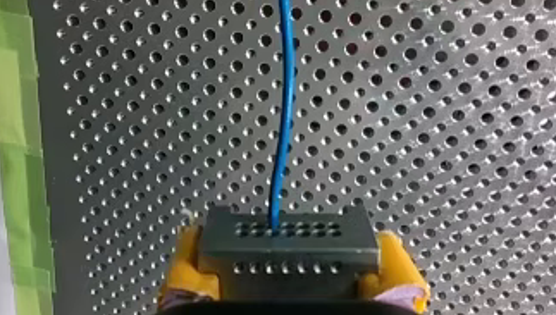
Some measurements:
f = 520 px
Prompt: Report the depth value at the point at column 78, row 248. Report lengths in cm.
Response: 46.9

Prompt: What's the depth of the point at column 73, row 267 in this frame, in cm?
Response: 48.0

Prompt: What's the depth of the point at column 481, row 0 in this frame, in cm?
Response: 33.8

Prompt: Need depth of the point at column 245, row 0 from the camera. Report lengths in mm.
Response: 355

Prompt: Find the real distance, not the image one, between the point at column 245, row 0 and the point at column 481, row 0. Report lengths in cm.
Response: 15.4

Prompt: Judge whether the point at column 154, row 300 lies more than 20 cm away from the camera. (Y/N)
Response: Y.

